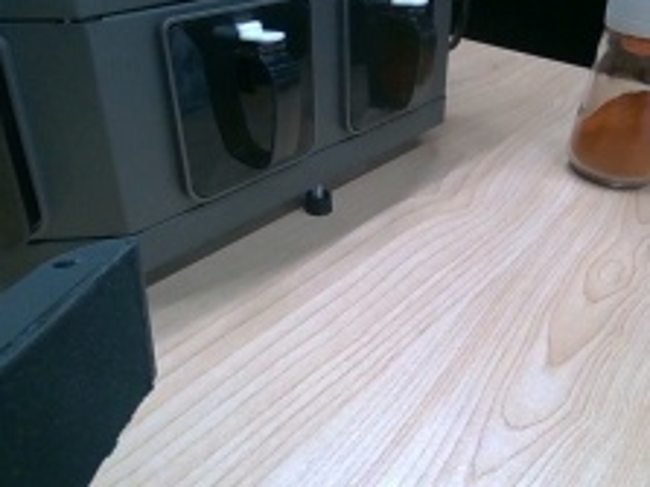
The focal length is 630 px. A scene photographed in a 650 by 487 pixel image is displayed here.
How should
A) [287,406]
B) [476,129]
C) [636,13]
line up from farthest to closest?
1. [476,129]
2. [636,13]
3. [287,406]

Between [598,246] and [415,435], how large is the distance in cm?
19.5

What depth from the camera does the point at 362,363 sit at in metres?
0.284

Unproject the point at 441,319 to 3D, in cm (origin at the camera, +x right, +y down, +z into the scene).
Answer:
(5.8, 3.7, 31.2)

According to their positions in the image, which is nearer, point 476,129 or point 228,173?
point 228,173

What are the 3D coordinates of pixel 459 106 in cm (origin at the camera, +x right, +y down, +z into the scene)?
(13.1, -13.3, 60.2)

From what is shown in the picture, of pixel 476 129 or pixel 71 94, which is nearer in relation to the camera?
pixel 71 94

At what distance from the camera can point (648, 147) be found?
16.69 inches

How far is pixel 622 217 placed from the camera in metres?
0.402

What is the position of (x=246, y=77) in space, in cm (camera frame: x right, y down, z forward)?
(-3.7, -8.0, 30.7)

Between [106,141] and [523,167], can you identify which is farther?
[523,167]

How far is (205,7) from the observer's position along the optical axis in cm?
29.1

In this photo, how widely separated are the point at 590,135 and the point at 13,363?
0.443 metres

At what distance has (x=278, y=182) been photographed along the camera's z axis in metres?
0.374

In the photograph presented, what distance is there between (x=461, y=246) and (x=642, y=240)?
0.115 meters

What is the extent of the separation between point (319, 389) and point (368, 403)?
2.2cm

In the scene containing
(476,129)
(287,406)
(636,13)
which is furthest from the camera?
(476,129)

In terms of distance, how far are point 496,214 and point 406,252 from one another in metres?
0.080

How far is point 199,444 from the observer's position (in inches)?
9.71

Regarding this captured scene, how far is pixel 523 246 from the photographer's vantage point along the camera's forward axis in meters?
0.373

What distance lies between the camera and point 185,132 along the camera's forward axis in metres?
0.304

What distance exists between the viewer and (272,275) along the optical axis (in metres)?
0.346

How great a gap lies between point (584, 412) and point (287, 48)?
0.227 metres
